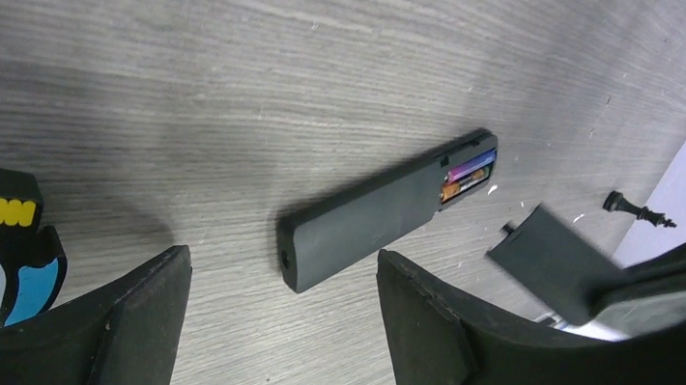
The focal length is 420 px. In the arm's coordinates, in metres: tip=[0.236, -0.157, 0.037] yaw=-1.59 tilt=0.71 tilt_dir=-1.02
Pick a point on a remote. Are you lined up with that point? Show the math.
Remote: at (364, 231)
Where the gripper would land if lowered straight down: (243, 224)
Error right in the image ≈ 0.056 m
Error up in the image ≈ -0.017 m
Image right, in the arm's axes = (cos(yaw), sin(yaw)) = (cos(-1.59), sin(-1.59)) = (-0.019, -1.000)
Image up, in the arm's axes = (-sin(yaw), cos(yaw)) = (1.000, -0.019)
Move = error right × image right + error up × image up = 0.056 × (-0.019, -1.000) + (-0.017) × (1.000, -0.019) = (-0.018, -0.056) m
New position = tip + move = (0.236, -0.157) + (-0.018, -0.056) = (0.218, -0.213) m
Distance to move = √((-0.018)² + (-0.056)²) = 0.059 m
Lined up (within 0.02 m)? 0.059 ≥ 0.02, so no
